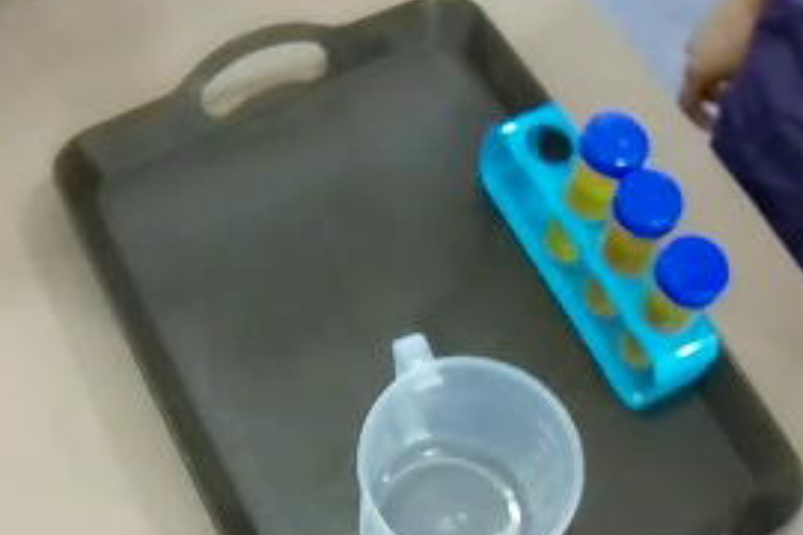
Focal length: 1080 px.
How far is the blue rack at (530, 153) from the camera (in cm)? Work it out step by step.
Real size ~ 17.4 cm
Edge pixels: (506, 123), (683, 387)
Size in the image = sqrt((683 - 506)**2 + (387 - 123)**2) = 318 px
Depth = focal length * real size / size in the image = 1080 * 17.4 / 318 = 59.1 cm
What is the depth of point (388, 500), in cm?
54.6
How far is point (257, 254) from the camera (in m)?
0.613
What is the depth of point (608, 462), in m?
0.562
